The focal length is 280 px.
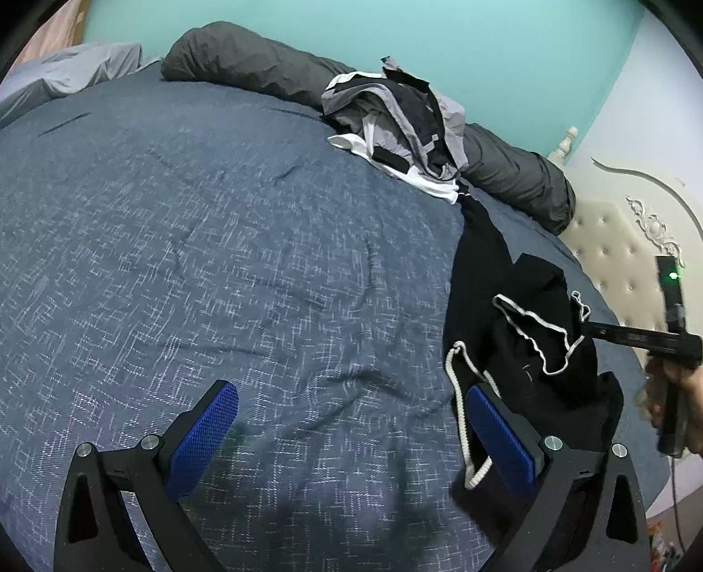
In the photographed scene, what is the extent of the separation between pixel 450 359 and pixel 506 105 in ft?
4.249

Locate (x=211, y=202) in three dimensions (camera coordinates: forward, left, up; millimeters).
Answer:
(260, 148, 90)

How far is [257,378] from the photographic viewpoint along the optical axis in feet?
0.564

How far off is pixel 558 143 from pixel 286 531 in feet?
5.507

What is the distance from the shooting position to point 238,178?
31.0 centimetres

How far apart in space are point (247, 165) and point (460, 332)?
347 mm

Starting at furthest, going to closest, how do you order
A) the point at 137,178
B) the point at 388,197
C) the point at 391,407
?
the point at 388,197, the point at 137,178, the point at 391,407

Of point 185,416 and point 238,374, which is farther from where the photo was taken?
point 238,374

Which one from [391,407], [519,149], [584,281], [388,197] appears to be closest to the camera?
[391,407]

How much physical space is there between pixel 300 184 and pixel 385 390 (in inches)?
11.38

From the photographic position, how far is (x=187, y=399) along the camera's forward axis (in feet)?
0.452

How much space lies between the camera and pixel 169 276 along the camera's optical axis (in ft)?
0.615

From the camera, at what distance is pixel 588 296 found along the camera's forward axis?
662 mm

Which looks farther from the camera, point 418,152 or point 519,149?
point 519,149

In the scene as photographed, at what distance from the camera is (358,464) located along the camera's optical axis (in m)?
0.154

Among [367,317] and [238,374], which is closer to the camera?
[238,374]

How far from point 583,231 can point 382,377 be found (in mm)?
1185

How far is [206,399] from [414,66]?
4.198 ft

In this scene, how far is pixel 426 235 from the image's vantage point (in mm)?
422

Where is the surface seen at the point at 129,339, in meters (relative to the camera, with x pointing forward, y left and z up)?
(0.141, 0.151, -0.034)

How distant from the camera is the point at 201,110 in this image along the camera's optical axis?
45.5 cm

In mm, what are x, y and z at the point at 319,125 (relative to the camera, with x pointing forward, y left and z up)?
(638, 82, 420)

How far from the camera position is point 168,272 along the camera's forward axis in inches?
7.43
